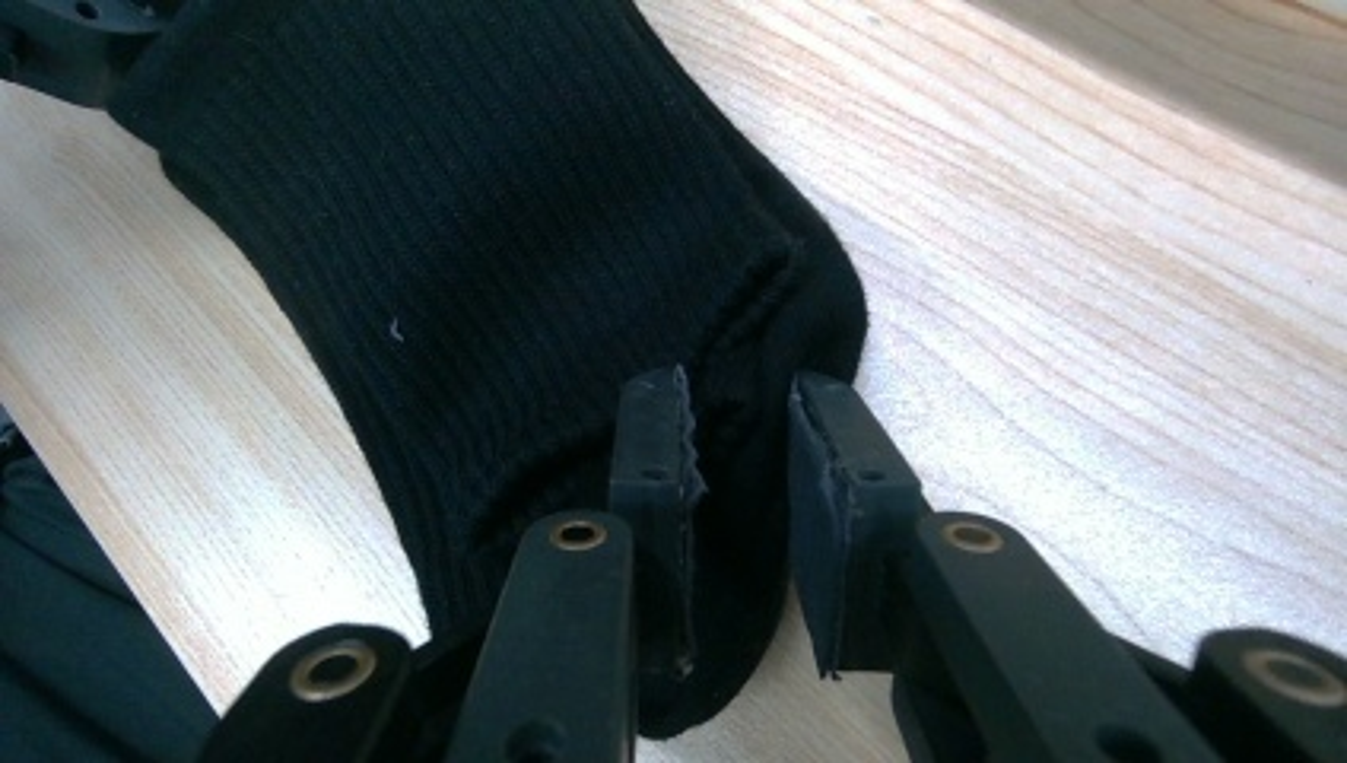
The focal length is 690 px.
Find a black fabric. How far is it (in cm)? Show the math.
Position in the image: (516, 227)
Edge pixels: (349, 421), (765, 162)
Apparent size = sqrt((765 - 349)**2 + (421 - 162)**2) = 490 px
Real size ~ 7.9 cm
Distance = focal length * real size / apparent size = 690 * 7.9 / 490 = 11.1 cm
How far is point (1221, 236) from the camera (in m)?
0.11
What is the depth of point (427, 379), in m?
0.11
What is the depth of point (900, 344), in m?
0.12
